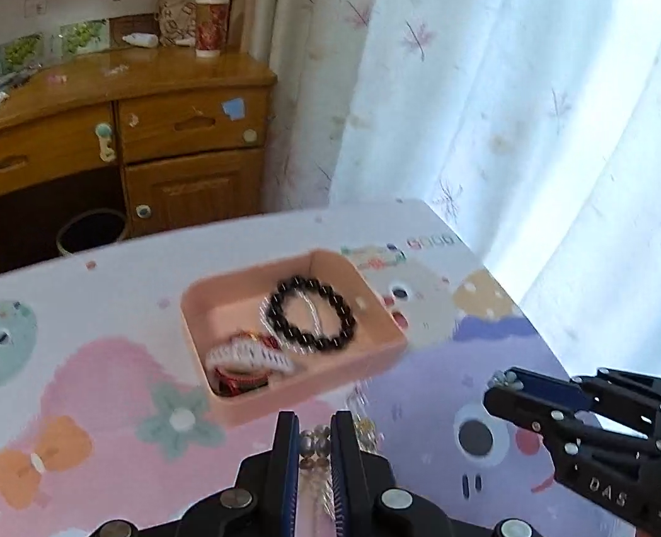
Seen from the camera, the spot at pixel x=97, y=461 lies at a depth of 24.1 cm.
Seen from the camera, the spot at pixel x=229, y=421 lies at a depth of 28.6 cm.
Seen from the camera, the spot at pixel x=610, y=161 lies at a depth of 31.4 cm.
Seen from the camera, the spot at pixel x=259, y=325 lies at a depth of 37.2 cm.
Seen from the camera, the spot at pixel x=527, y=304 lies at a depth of 46.8 cm.
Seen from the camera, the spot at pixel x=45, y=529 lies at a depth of 18.6 cm.
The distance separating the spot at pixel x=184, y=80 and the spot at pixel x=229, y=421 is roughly 69.3 cm.
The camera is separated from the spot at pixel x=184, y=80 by 69.5 cm.
